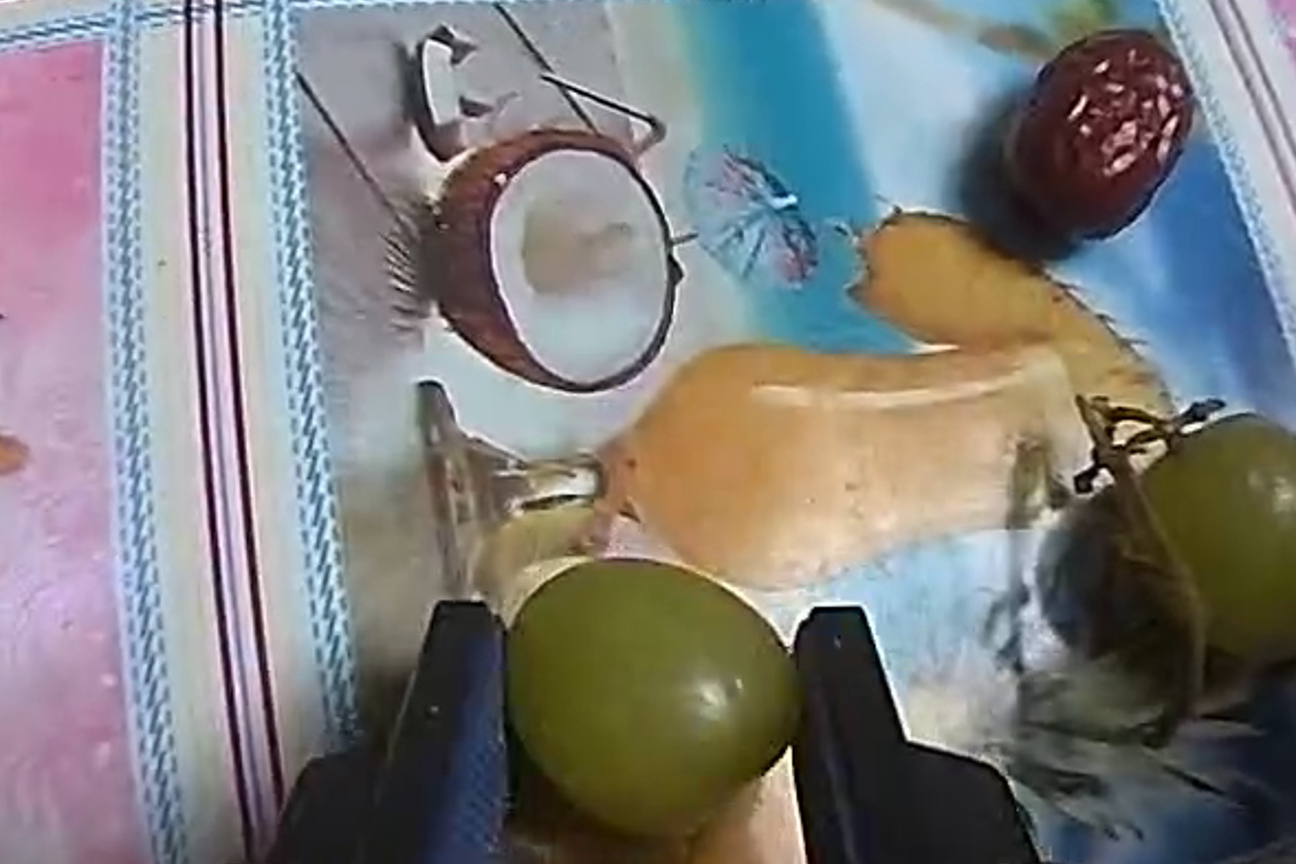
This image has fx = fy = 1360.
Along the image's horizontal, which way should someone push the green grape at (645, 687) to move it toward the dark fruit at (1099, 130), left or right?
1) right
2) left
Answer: 1
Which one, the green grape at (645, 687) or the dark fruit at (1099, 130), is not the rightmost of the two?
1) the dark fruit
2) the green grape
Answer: 2
